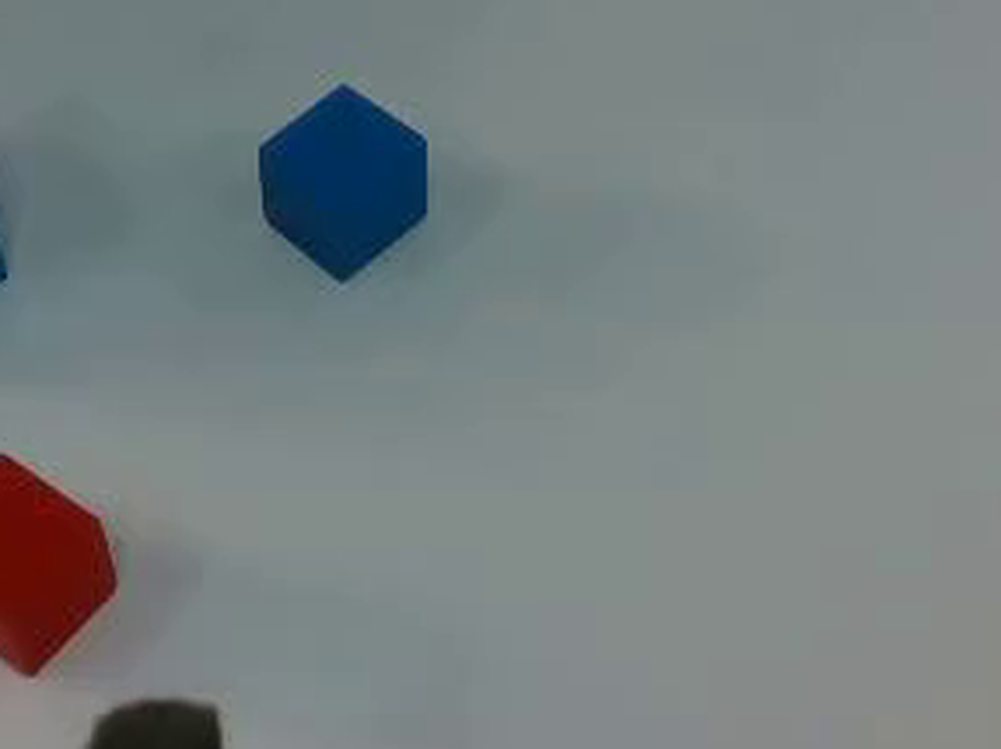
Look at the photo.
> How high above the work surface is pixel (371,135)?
0.029 metres
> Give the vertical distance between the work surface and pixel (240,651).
0.000 metres
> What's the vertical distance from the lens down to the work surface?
0.389 metres
